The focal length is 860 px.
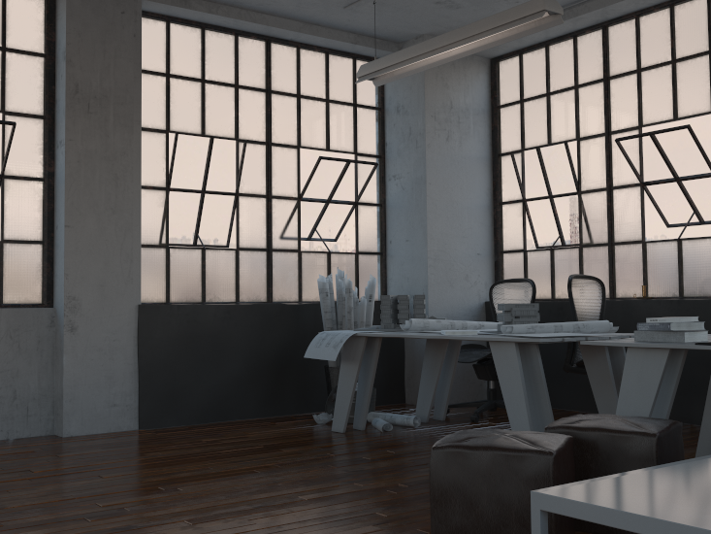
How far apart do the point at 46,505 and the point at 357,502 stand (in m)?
1.40

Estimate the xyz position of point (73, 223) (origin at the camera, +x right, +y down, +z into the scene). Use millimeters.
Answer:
(-1972, -302, 5981)

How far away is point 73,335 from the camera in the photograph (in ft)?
19.5

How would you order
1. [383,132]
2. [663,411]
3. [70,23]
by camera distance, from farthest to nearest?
[383,132], [70,23], [663,411]

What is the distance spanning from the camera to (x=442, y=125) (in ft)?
25.1

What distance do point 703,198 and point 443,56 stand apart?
7.45 ft

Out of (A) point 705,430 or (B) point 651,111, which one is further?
(B) point 651,111

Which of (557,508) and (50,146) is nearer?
(557,508)

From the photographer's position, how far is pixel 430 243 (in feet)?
24.6

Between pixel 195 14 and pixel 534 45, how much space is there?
2988mm

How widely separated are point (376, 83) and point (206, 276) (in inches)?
80.1

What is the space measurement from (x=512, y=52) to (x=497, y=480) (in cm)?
565

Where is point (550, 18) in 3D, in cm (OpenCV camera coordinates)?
(119, -152, 525)

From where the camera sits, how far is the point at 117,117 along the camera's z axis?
20.4ft

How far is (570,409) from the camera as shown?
708 cm

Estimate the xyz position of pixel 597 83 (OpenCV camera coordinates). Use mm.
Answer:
(2002, -1518, 7104)

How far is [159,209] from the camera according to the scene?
6.65 meters

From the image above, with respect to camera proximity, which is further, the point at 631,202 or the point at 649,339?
the point at 631,202

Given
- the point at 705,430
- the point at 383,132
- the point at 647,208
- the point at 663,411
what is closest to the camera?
the point at 663,411

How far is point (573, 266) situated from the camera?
728 centimetres

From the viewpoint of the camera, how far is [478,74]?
796 centimetres

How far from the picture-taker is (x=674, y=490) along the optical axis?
6.63 ft

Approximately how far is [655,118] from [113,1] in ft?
13.7
